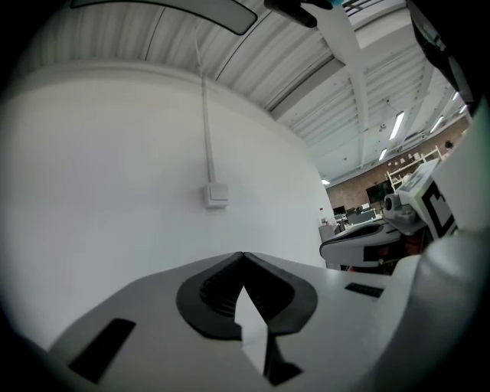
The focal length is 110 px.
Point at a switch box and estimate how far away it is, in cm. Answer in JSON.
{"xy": [215, 192], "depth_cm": 38.3}
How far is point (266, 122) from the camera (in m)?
1.08
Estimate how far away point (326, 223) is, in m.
0.94
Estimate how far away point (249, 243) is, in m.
0.45
